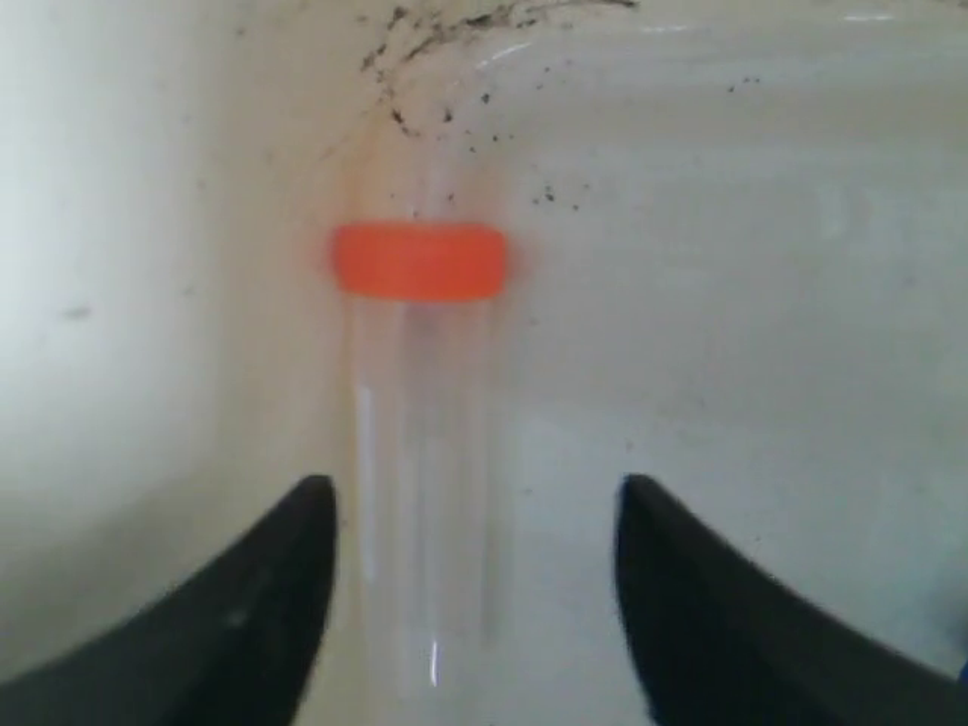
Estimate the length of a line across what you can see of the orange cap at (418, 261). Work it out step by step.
Physical size ≈ 1.5 cm
Edge pixels: (418, 223), (418, 300)
Size in the image = 300 - 223 = 77 px
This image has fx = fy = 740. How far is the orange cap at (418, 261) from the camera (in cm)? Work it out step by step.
Depth = focal length · physical size / size in the image = 740 · 1.5 / 77 = 14.4 cm
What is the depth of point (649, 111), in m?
0.14
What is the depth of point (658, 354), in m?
0.15
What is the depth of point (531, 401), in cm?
16.1
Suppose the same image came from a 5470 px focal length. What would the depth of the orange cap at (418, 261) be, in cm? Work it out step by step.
Depth = focal length · physical size / size in the image = 5470 · 1.5 / 77 = 106.6 cm
